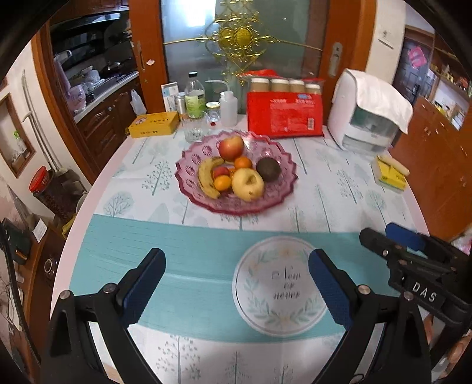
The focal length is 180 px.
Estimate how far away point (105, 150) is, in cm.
122.6
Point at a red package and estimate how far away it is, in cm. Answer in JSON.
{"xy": [283, 113], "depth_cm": 51.1}
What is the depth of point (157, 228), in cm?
37.8
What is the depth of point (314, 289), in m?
0.30
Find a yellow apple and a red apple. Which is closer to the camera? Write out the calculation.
Yellow apple: at (247, 184), depth: about 37.3 cm
Red apple: at (230, 146), depth: about 42.9 cm
Compare the depths: 37.3 < 42.9
Answer: yellow apple
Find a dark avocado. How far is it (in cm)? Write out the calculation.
Location: (267, 169)
Edge pixels: (261, 158), (276, 180)
Size in pixels = sqrt((276 - 261)^2 + (180 - 158)^2) = 27 px
Actual size: about 6.0 cm
Depth = focal length * actual size / size in pixels = 180 * 6.0 / 27 = 40.0 cm
